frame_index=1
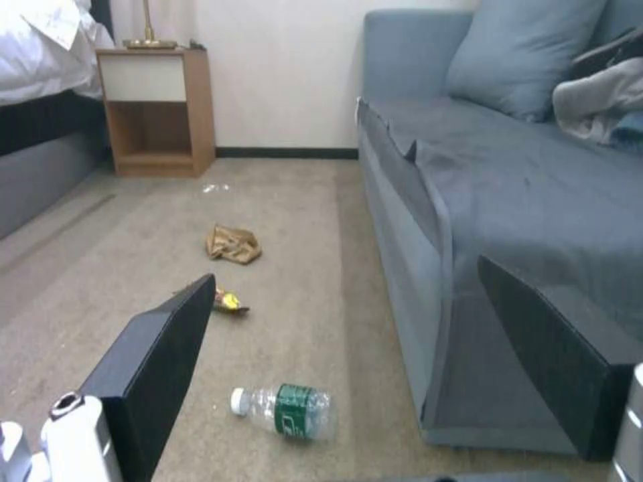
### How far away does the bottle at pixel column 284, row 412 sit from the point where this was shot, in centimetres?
52 centimetres.

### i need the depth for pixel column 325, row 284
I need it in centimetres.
91 centimetres.

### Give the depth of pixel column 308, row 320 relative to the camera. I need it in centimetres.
78 centimetres.

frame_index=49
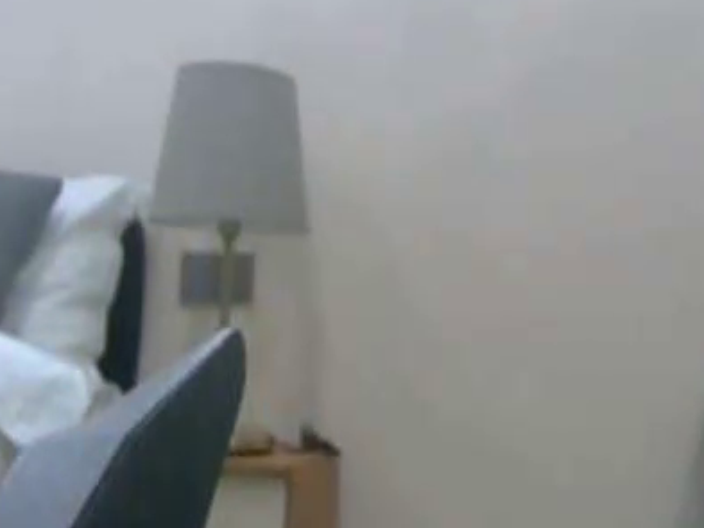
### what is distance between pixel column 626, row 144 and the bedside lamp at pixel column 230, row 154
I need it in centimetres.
86 centimetres.

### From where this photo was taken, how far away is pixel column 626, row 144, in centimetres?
192 centimetres.

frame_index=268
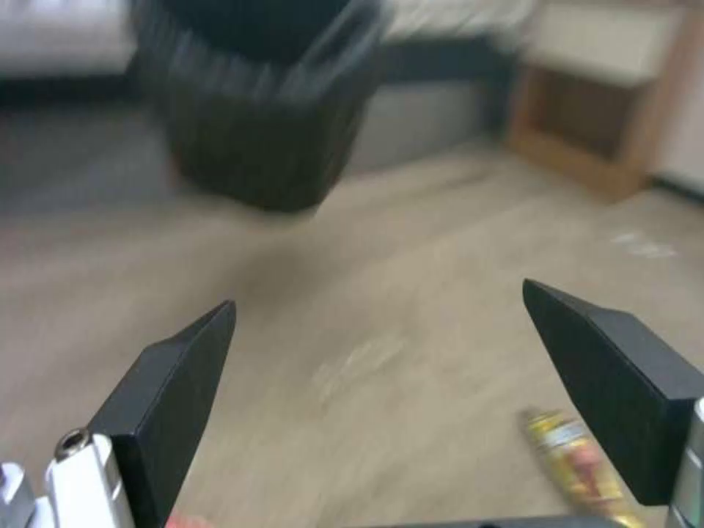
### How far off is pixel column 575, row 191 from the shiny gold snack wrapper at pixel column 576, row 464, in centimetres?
88 centimetres.

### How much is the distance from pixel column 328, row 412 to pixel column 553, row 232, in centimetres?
74 centimetres.

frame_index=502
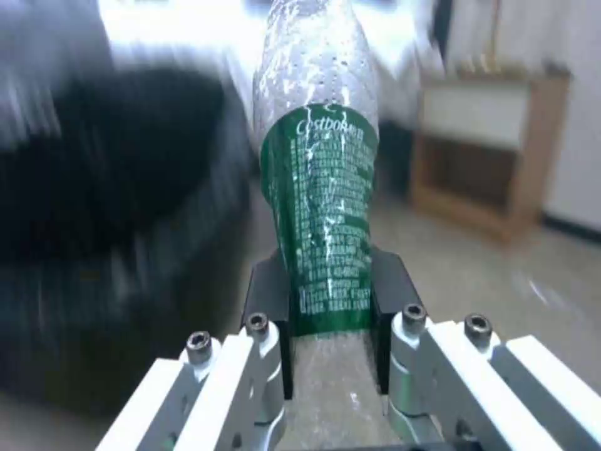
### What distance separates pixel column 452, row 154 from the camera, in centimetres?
139 centimetres.

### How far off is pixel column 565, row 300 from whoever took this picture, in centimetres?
84 centimetres.

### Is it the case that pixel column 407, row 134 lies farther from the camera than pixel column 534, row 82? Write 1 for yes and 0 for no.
1

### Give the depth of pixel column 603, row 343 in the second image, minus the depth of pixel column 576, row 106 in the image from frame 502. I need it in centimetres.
82 centimetres.

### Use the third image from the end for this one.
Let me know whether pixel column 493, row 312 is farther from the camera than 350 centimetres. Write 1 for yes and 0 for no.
0

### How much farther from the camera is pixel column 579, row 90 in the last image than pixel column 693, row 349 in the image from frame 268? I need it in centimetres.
43 centimetres.

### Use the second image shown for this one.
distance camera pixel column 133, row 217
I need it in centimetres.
216 centimetres.

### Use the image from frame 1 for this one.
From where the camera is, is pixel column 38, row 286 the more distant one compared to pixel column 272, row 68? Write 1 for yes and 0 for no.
0

